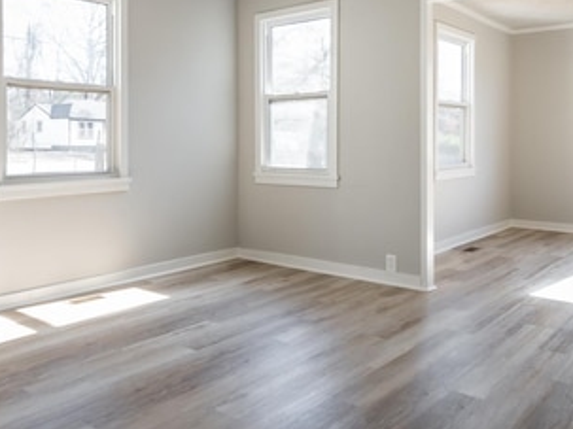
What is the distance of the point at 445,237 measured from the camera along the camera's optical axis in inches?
259

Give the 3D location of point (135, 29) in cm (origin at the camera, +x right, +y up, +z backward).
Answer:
(-123, 151, -451)

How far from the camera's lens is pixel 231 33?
550 centimetres

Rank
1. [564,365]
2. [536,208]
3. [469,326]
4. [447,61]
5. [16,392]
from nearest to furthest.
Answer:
[16,392]
[564,365]
[469,326]
[447,61]
[536,208]

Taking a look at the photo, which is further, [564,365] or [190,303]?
[190,303]

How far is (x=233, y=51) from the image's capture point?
5540 mm

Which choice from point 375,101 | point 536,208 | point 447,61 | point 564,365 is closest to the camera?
point 564,365

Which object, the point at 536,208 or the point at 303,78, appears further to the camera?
the point at 536,208

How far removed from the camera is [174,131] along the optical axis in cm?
499

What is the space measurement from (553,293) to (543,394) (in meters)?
2.03

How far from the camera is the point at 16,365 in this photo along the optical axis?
9.66 ft

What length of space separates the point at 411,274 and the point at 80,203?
2620 millimetres

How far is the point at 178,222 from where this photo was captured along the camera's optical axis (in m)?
5.16

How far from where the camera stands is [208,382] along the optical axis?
288cm

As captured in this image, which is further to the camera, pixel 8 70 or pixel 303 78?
pixel 303 78

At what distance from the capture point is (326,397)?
279 cm

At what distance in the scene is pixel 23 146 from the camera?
3858mm

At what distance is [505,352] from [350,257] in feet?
5.96

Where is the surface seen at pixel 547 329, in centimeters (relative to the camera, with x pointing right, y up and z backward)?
(154, -67, -392)

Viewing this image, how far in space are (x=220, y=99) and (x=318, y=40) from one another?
106cm

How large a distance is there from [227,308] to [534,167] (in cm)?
553

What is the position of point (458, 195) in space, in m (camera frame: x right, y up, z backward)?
(1.86, 0.24, -6.84)

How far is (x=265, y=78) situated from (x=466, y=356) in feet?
10.3
